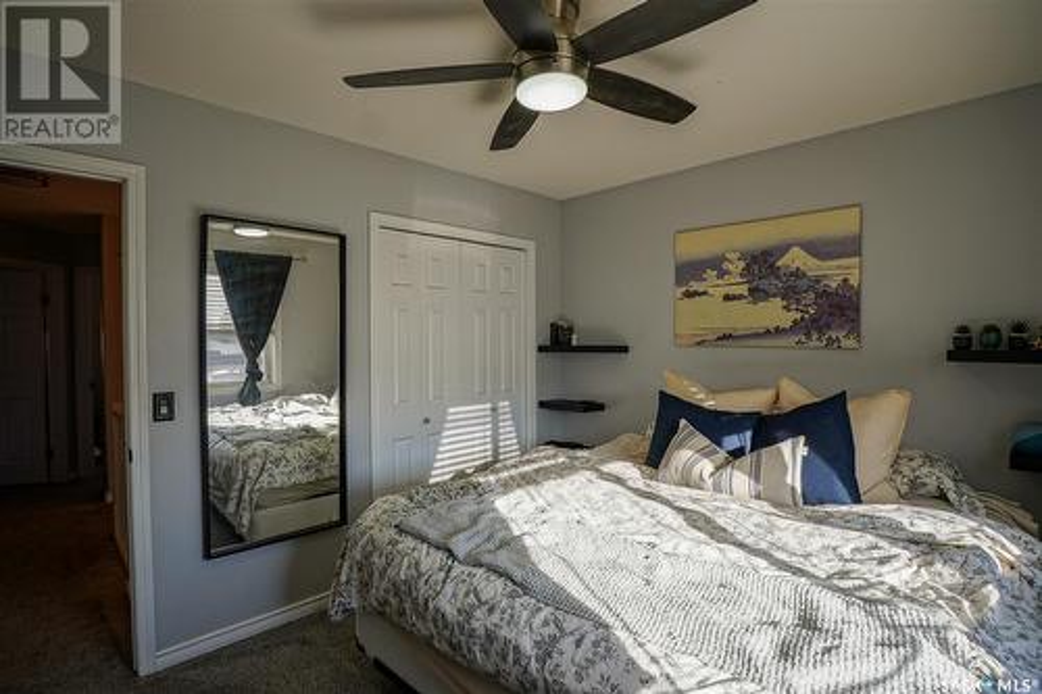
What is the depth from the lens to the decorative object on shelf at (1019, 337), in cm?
221.3
